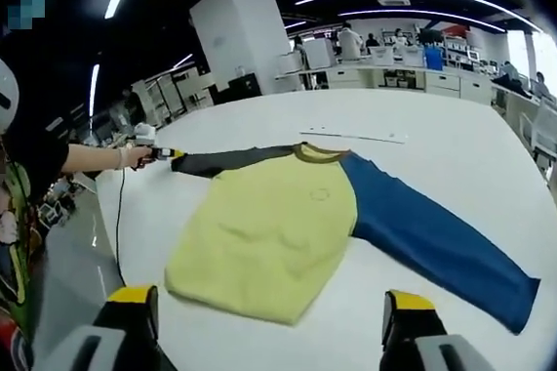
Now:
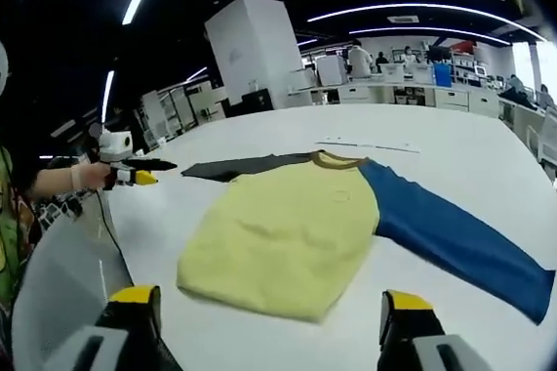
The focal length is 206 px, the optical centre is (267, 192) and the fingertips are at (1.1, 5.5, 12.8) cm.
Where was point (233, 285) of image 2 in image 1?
[216, 288]
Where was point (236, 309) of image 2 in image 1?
[221, 311]
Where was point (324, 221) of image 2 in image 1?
[302, 221]
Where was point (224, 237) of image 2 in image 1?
[208, 238]
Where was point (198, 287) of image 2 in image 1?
[183, 290]
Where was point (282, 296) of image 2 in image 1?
[260, 299]
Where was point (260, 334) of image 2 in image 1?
[242, 335]
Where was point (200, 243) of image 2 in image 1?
[186, 245]
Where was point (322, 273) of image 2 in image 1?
[299, 277]
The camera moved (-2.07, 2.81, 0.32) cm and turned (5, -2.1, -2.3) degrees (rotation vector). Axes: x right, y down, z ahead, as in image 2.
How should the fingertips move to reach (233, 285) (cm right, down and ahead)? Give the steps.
Same point in image 1: (216, 288)
Lens distortion: too large to triangulate
Depth by eye ~ 22.4 cm
Right of the camera ~ -3.9 cm
Down from the camera ~ 10.9 cm
From the fingertips = (right, down, depth) - fingertips = (-3.9, 10.9, 22.4) - (1.1, 5.5, 12.8) = (-5.0, 5.4, 9.6) cm
Between the fingers? no
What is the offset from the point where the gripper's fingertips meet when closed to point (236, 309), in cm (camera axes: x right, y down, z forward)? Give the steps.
Same point in image 1: (221, 311)
Lens distortion: too large to triangulate
Depth by eye ~ 20.6 cm
Right of the camera ~ -3.5 cm
Down from the camera ~ 13.2 cm
From the fingertips = (right, down, depth) - fingertips = (-3.5, 13.2, 20.6) - (1.1, 5.5, 12.8) = (-4.6, 7.7, 7.8) cm
Between the fingers? no
